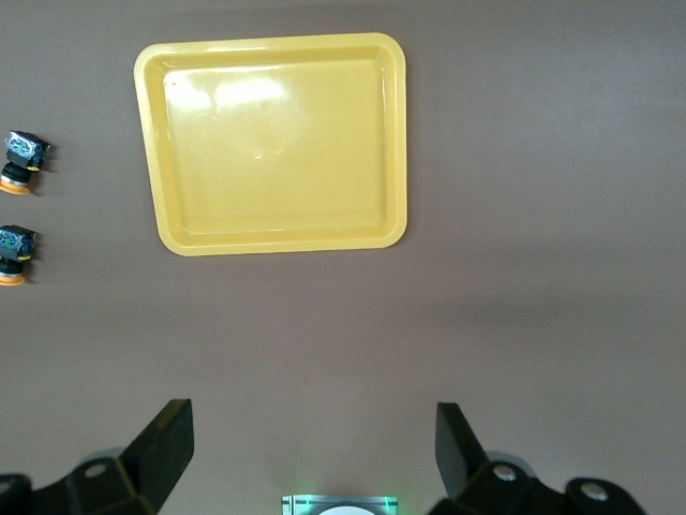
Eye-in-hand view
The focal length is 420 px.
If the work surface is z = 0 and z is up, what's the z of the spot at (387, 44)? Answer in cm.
Its height is 2.5 centimetres.
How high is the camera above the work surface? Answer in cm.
It's 57.4 centimetres up.
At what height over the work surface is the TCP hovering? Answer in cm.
The drop is 43.0 centimetres.
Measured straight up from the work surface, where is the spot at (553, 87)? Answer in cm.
Its height is 0.0 centimetres.
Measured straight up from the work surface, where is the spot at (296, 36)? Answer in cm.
It's 0.0 centimetres up.
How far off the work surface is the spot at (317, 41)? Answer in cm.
Its height is 2.2 centimetres.
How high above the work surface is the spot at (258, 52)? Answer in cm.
Its height is 2.0 centimetres.
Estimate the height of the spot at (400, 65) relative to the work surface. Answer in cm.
It's 2.6 centimetres up.
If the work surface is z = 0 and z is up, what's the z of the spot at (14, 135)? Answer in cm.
Its height is 2.9 centimetres.
